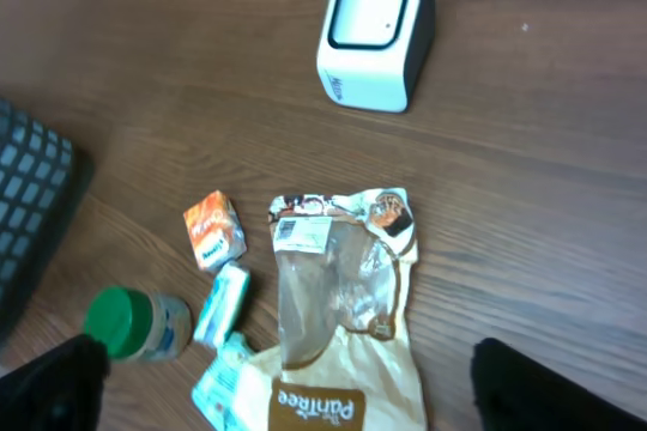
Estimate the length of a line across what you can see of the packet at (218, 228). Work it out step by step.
Actual size ≈ 5.5 cm
Edges: (190, 240), (237, 222)
Size in pixels = √((237 − 190)² + (240 − 222)²) = 50 px
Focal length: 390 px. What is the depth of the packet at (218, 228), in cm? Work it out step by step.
Distance from the camera = focal length × actual size / size in pixels = 390 × 5.5 / 50 = 42.9 cm
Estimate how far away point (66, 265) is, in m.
0.555
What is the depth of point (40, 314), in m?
0.547
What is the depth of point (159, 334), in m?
0.371
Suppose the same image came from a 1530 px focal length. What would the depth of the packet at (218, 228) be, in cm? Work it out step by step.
Distance from the camera = focal length × actual size / size in pixels = 1530 × 5.5 / 50 = 168.3 cm
